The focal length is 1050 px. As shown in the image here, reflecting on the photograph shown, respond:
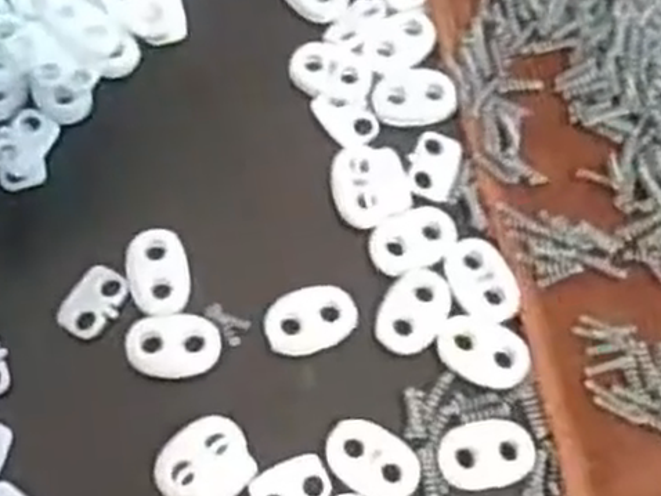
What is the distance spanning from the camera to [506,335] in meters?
0.261

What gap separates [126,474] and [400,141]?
111 millimetres

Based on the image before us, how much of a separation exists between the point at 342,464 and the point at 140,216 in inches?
3.18

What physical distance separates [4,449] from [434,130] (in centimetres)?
13.6

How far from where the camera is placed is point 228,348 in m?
0.256

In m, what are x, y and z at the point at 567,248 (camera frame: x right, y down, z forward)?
(0.060, 0.000, 0.269)

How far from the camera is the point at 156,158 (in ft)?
0.901

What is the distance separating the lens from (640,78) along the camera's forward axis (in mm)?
283

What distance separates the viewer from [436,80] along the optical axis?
285 millimetres

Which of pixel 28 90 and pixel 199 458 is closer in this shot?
pixel 199 458

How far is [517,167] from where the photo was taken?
0.275m

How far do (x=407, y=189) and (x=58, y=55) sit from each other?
0.098m

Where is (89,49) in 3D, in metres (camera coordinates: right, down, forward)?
(-0.064, -0.053, 0.273)

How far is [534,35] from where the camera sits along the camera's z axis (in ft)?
0.952

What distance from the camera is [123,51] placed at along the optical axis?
0.280 metres

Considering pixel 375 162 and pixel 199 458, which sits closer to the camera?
pixel 199 458

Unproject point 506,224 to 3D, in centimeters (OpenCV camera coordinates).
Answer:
(4.5, -0.6, 27.1)

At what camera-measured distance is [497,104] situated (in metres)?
0.283

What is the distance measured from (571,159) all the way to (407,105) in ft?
0.149

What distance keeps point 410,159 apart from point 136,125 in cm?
7.4
